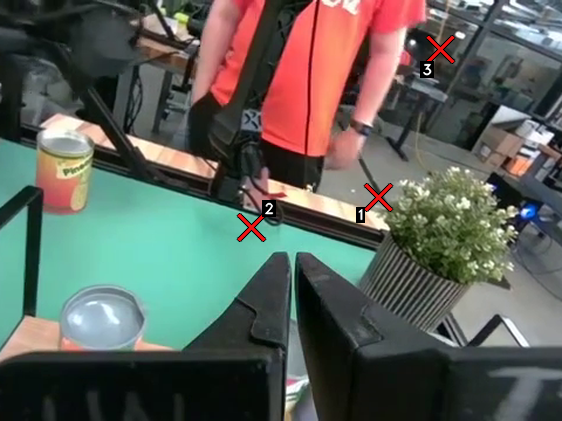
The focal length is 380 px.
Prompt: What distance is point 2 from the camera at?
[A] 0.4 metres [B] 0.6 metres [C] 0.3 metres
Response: [B]

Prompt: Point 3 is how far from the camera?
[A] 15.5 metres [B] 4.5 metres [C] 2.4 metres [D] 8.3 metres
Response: [B]

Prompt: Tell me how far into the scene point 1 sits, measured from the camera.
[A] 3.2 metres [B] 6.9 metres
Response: [A]

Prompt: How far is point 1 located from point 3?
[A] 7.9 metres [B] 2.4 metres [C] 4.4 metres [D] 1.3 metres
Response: [B]

